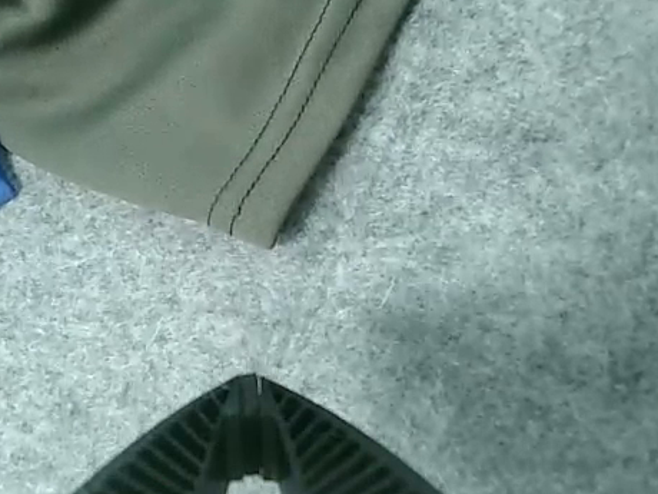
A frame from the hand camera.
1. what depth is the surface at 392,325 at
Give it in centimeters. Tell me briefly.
Measured from the camera, the surface at 392,325 is 17.4 centimeters away.
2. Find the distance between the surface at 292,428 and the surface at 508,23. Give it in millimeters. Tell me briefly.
The surface at 292,428 and the surface at 508,23 sit about 126 millimeters from each other.
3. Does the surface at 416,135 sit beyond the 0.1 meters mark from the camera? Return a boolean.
true
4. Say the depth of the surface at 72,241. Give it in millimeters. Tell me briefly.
The surface at 72,241 appears at a camera distance of 193 millimeters.
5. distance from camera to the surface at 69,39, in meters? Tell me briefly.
From the viewpoint of this photo, the surface at 69,39 is 0.191 meters away.
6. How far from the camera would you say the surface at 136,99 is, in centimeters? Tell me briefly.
The surface at 136,99 appears at a camera distance of 18.3 centimeters.
